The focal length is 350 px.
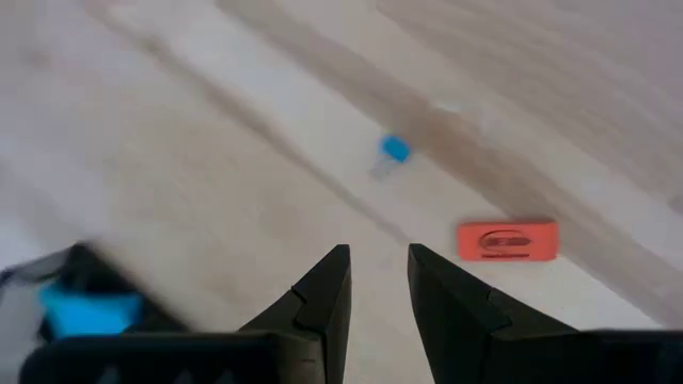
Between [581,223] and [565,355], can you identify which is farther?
[581,223]

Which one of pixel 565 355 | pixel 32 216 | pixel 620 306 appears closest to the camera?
pixel 565 355

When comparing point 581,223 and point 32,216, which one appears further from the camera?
point 32,216

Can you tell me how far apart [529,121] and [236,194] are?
6.92 inches

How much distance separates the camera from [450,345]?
0.237ft

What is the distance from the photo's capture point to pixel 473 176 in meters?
0.185

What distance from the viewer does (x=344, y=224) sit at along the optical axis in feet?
0.686

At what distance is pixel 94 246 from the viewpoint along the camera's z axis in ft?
0.867

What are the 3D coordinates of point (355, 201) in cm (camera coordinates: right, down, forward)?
(0.7, 0.3, 20.4)

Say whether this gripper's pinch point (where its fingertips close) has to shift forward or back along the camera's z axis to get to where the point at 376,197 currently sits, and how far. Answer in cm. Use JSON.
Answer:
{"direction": "forward", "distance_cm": 9.2}

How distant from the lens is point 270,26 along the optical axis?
20.0 centimetres

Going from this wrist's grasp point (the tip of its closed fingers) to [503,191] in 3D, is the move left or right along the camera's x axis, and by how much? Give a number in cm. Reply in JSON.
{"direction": "right", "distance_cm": 7.4}

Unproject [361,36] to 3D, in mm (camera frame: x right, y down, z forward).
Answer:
(9, -87, 188)

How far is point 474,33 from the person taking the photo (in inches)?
6.84

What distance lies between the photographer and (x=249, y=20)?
20.3 centimetres

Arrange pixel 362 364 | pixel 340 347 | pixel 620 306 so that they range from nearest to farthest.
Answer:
1. pixel 340 347
2. pixel 620 306
3. pixel 362 364

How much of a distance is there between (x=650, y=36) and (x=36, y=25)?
1.214ft

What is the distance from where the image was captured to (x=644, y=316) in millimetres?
175

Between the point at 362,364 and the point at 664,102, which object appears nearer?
the point at 664,102

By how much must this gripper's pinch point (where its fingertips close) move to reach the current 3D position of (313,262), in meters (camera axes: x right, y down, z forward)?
(-0.030, 0.024, 0.109)

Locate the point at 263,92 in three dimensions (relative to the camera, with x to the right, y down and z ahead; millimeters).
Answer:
(-49, -62, 208)

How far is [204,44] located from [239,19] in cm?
2.8

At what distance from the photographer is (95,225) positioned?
0.855 ft

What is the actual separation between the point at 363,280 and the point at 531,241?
0.315 feet

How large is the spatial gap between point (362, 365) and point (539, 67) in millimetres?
200

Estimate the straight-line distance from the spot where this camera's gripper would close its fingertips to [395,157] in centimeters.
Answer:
9.5

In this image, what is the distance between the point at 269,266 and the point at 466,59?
169 millimetres
